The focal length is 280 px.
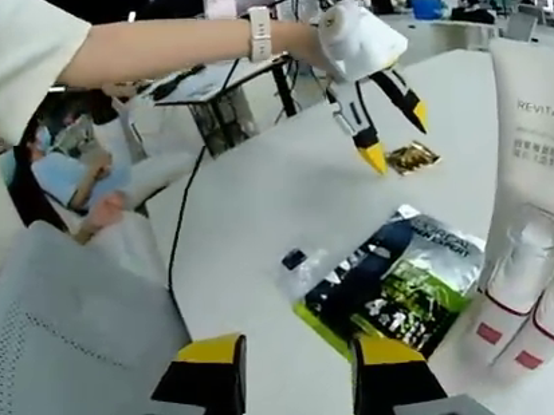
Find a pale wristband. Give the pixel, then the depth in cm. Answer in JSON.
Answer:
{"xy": [260, 32], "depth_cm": 27.3}

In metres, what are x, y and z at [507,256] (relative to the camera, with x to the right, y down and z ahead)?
(0.096, 0.021, 0.089)

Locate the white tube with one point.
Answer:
(542, 143)

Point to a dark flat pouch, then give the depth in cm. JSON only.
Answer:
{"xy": [392, 280], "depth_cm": 21.6}

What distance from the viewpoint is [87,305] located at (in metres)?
0.211

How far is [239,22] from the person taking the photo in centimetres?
27.2

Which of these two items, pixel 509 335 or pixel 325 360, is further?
pixel 325 360

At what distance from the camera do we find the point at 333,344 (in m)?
0.194

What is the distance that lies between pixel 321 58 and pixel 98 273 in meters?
0.316

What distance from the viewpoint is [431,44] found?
6.305 ft

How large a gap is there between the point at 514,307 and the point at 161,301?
312 millimetres

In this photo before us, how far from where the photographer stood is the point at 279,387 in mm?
180

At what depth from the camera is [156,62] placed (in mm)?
259

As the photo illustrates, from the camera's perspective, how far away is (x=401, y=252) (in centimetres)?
23.5

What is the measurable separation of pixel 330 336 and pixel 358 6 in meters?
0.281

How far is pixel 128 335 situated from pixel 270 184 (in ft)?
0.904

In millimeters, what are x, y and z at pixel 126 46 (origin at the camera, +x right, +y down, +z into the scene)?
(-163, -171, 236)

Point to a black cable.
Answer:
(192, 176)

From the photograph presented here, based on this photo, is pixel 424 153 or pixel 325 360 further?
pixel 424 153

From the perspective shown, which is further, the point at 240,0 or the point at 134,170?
the point at 134,170

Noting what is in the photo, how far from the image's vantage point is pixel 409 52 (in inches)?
85.12
